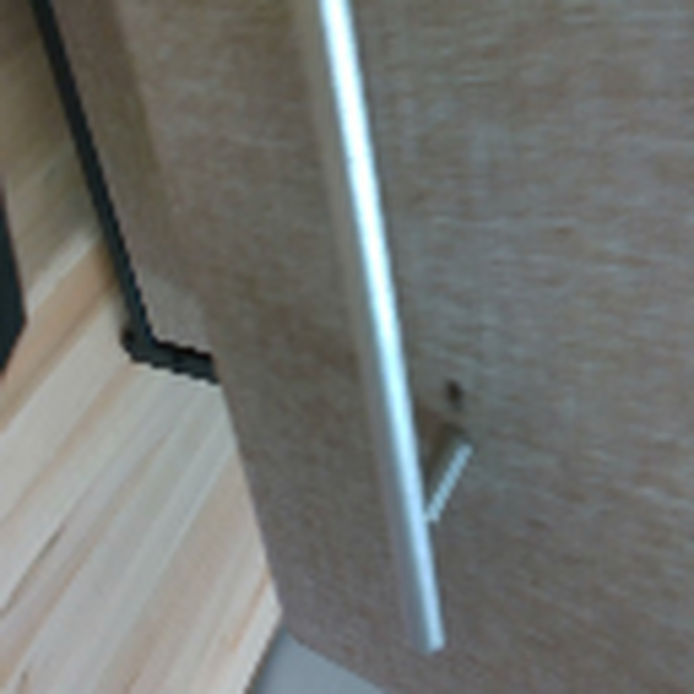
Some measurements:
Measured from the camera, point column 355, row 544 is twenty-four centimetres away.
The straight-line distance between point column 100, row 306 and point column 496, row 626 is thirty-one centimetres.
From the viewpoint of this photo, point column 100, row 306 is forty-four centimetres away.
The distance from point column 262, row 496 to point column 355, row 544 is four centimetres.
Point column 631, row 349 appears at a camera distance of fifteen centimetres.
